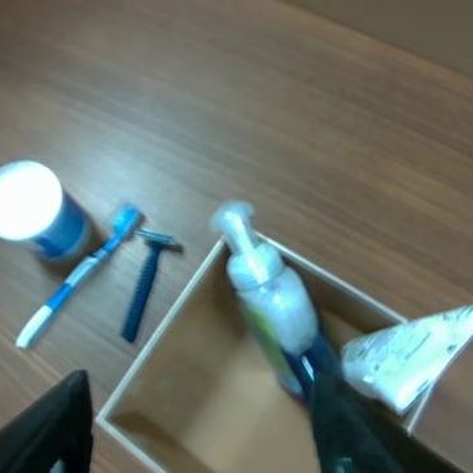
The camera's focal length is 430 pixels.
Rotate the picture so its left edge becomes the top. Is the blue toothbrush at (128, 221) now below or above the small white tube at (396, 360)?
Above
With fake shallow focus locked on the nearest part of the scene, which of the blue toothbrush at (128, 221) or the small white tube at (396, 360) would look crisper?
The small white tube
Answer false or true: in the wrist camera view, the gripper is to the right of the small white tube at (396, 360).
False
